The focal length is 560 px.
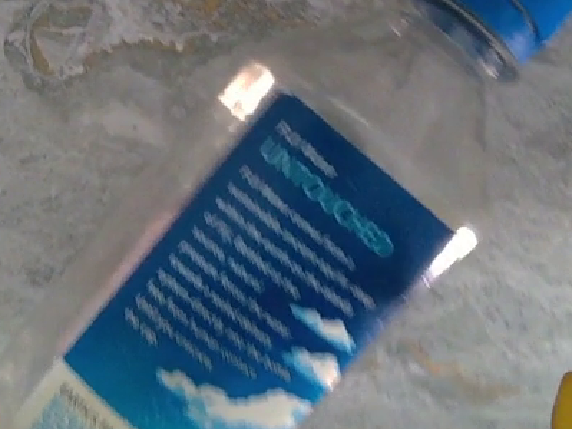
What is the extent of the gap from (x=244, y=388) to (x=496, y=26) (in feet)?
0.254

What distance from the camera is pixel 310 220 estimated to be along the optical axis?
91 mm

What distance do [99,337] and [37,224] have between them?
64 mm

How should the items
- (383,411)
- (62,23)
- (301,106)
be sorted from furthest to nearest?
1. (383,411)
2. (62,23)
3. (301,106)

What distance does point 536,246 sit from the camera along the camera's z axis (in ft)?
0.496

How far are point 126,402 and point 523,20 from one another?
0.097 meters

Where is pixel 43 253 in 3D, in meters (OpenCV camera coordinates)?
(-0.065, 0.010, 0.149)

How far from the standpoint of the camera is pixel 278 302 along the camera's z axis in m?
0.094

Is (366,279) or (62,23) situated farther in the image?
(62,23)

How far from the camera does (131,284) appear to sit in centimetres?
9.6

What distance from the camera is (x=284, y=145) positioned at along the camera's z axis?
3.53 inches

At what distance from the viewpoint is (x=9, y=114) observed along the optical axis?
5.59 inches

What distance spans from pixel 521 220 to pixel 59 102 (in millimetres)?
124

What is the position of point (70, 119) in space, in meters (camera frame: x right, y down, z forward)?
(-0.056, -0.025, 0.143)

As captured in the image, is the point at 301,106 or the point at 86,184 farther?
the point at 86,184

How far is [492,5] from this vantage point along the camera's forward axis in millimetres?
99

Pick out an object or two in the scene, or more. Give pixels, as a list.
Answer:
- clear bottle (268,267)

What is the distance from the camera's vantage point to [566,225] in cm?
15.0
